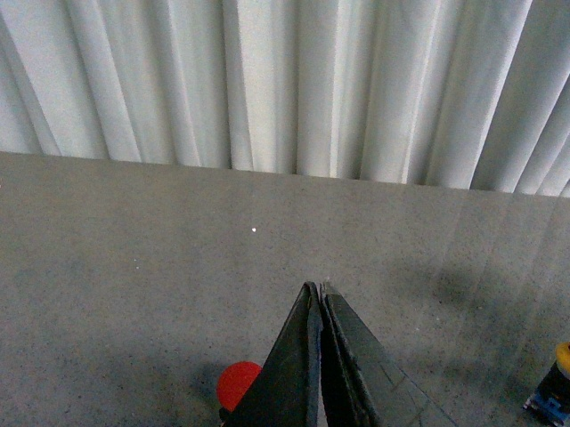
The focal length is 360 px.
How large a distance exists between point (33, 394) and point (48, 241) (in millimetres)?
270

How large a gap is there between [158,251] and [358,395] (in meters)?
0.493

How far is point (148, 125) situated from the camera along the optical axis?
735 mm

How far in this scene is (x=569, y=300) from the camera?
1.424 ft

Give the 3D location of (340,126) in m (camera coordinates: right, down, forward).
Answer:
(0.108, -0.177, 0.684)

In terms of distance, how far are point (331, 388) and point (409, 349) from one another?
330mm

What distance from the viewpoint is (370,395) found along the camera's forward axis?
6.1cm

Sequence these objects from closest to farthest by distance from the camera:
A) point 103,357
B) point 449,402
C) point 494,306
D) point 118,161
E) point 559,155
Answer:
1. point 449,402
2. point 103,357
3. point 494,306
4. point 559,155
5. point 118,161

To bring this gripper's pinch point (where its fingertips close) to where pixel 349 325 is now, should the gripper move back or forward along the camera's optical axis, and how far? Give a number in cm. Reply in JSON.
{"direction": "back", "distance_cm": 2.1}

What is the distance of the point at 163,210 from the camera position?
61.5 cm

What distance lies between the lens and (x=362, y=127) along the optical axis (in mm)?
696

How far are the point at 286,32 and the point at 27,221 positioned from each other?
21.01 inches

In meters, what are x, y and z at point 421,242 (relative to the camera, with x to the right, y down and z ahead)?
(0.208, 0.036, 0.539)

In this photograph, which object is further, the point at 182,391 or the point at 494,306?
the point at 494,306

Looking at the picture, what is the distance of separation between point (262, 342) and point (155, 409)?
119 millimetres

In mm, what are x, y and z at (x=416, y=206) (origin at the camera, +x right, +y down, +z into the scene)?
(235, -21, 633)

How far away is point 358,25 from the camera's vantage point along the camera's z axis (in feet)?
1.929

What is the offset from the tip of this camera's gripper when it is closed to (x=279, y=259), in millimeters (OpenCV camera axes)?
(-17, 36, 400)

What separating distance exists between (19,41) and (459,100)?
78.7cm

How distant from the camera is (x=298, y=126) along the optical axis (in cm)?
68.9

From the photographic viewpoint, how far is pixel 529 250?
0.522 meters

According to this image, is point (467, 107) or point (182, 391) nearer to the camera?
point (182, 391)

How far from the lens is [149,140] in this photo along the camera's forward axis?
0.754m

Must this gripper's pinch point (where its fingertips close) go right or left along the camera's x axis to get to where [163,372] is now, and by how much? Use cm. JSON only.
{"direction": "left", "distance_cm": 12.8}

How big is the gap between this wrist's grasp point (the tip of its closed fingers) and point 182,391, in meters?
0.289

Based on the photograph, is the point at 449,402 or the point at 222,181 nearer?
the point at 449,402

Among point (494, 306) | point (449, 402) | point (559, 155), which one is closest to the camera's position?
point (449, 402)
